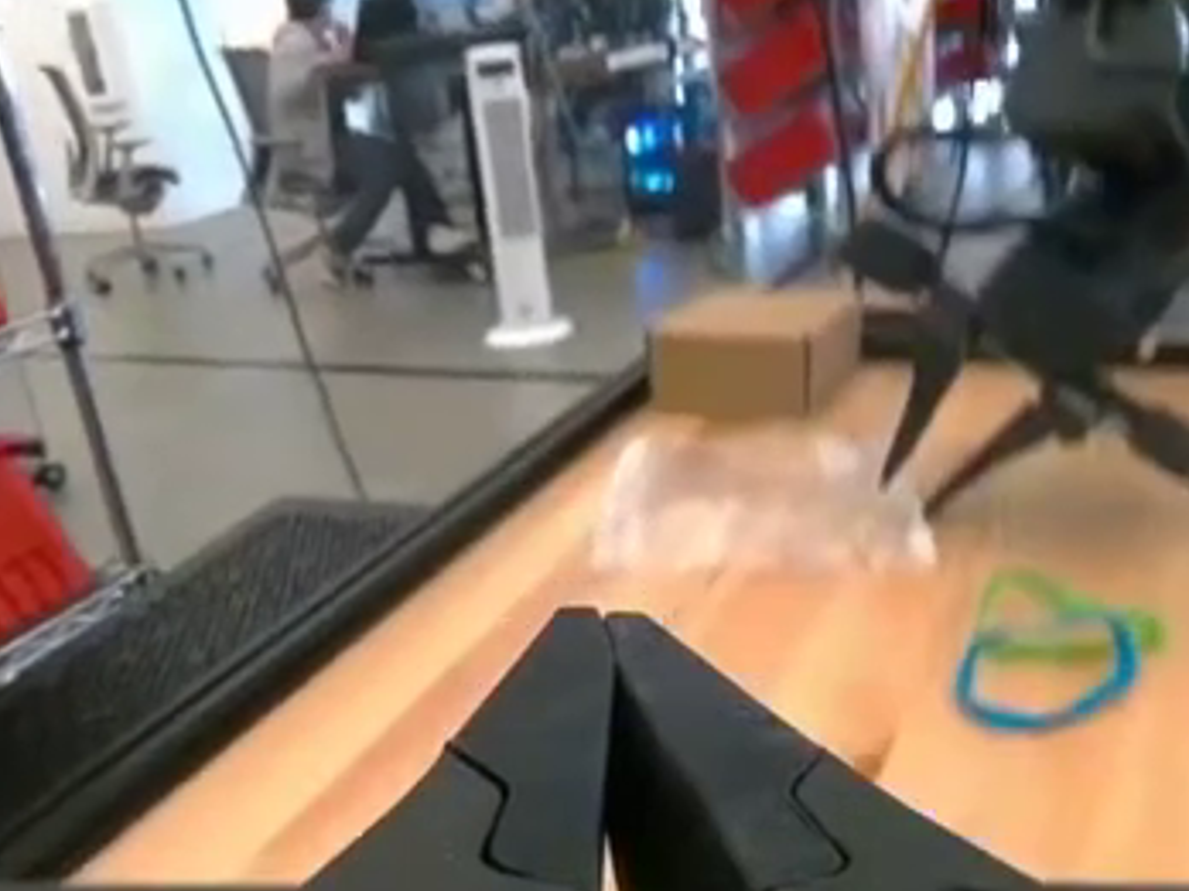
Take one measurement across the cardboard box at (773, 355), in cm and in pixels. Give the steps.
Physical span ~ 13.6 cm
Opposite edges: (650, 355), (859, 355)
Span in the image = 859 - 650 = 209 px
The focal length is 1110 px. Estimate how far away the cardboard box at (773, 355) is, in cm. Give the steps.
Depth = focal length * physical span / span in the image = 1110 * 13.6 / 209 = 72.2 cm
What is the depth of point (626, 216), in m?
4.318
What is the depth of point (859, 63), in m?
3.559
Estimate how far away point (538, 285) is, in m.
3.579
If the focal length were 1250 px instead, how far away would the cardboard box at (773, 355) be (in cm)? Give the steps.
Depth = focal length * physical span / span in the image = 1250 * 13.6 / 209 = 81.3 cm
